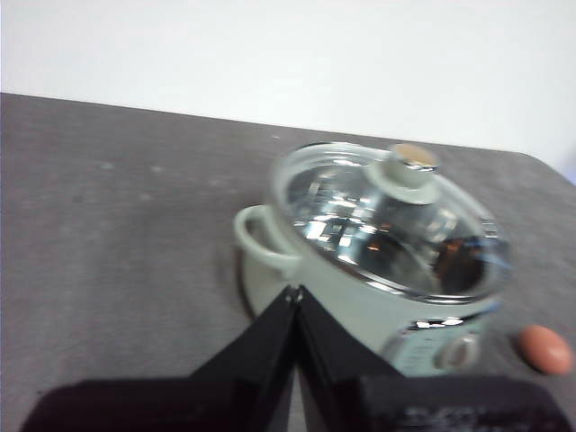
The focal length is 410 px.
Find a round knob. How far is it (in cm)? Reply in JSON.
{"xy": [461, 353], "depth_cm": 32.4}
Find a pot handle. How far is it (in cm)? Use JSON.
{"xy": [284, 263], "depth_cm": 31.8}
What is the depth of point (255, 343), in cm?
9.2
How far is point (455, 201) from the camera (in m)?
0.461
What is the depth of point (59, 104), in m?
0.657
